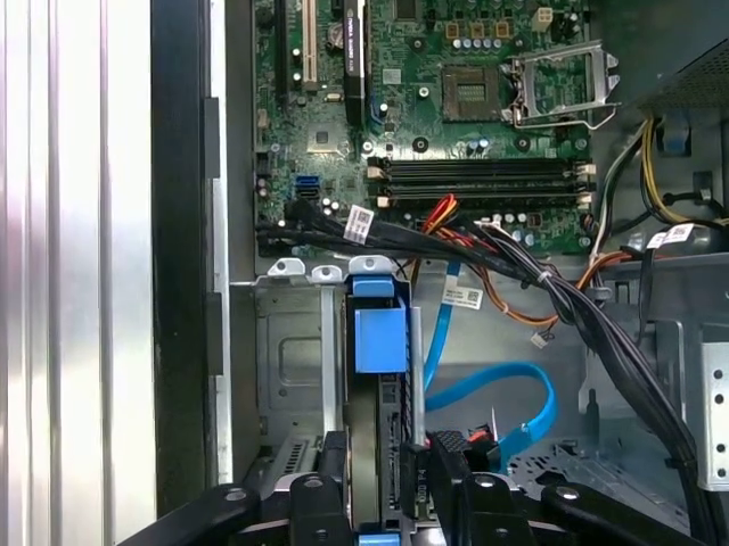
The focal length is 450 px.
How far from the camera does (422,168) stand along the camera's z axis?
322 millimetres

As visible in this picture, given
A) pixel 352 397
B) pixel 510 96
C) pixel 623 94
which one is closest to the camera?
pixel 352 397

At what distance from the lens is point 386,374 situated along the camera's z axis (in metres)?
0.19

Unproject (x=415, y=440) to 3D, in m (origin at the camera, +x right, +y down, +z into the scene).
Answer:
(0.023, 0.069, 0.192)

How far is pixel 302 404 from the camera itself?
33.7cm

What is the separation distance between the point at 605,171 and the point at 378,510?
293 millimetres

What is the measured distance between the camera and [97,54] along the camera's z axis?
34.6cm

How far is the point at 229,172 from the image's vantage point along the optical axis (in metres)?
0.19

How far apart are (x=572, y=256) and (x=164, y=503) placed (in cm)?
30.0

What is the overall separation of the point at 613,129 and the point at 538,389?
0.21 m

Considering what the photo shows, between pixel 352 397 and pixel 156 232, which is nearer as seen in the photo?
pixel 156 232

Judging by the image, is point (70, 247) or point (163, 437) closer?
point (163, 437)

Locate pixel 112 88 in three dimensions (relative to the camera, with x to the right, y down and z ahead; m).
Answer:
(-0.193, -0.147, 0.346)

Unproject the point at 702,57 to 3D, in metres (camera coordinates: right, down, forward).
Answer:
(0.180, -0.117, 0.236)

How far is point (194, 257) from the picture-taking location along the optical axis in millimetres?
168

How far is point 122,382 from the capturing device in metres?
0.34

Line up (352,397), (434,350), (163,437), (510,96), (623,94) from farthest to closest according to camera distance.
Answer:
(510,96), (623,94), (434,350), (352,397), (163,437)

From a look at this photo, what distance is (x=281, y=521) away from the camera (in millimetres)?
104

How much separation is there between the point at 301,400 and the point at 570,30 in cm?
34.0

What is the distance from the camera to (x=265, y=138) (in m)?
0.33

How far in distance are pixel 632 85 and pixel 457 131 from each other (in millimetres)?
115

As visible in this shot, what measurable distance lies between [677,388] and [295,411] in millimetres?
244

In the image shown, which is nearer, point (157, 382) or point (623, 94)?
point (157, 382)
